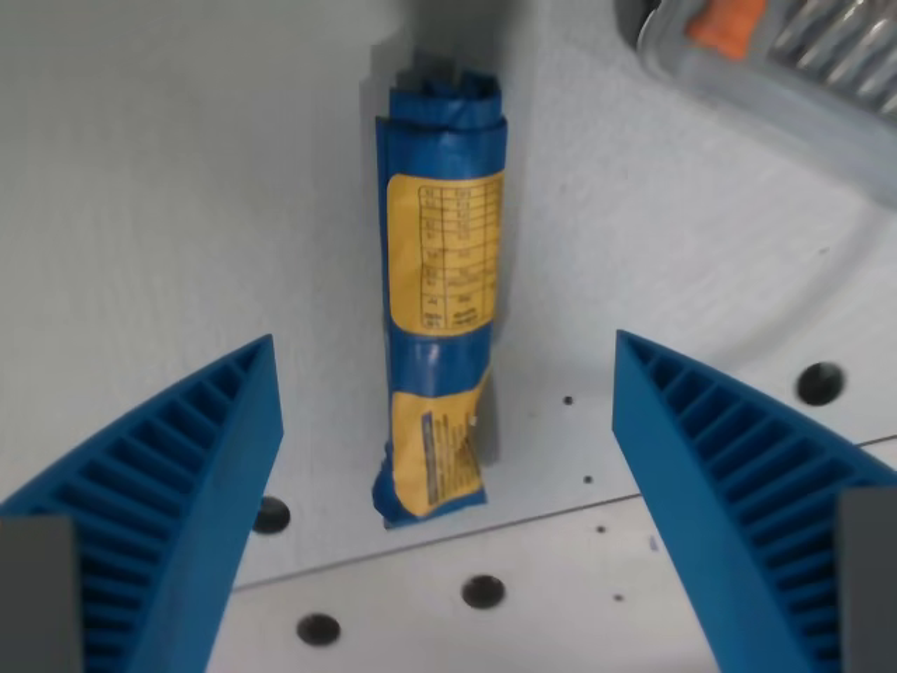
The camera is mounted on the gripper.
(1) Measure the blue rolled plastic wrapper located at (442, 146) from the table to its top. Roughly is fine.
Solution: Its top is 0.03 metres up.
